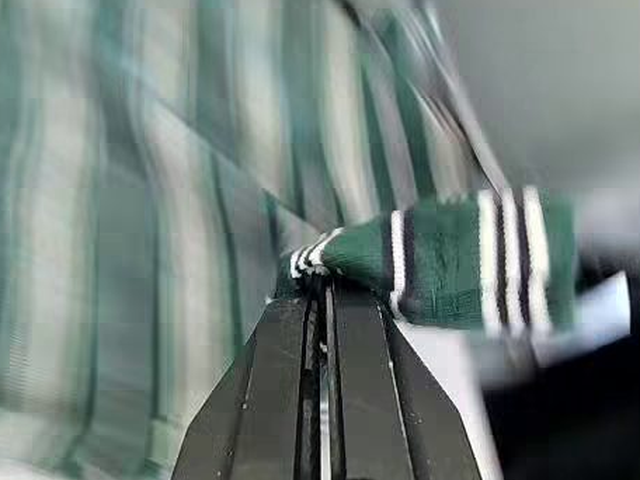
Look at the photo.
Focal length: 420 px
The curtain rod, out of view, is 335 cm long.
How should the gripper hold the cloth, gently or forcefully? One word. Gently
depth of the hem located at x=432, y=264
Report lengths in cm. Leave out the unit. 8.4
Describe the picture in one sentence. A dark gripper pinches a piece of green fabric with white and black stripes, with a blurry green, white and grey striped cloth behind it.
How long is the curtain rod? The curtain rod is 335 cm long.
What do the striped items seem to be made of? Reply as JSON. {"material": "fabric"}
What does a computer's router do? Directs data between networks
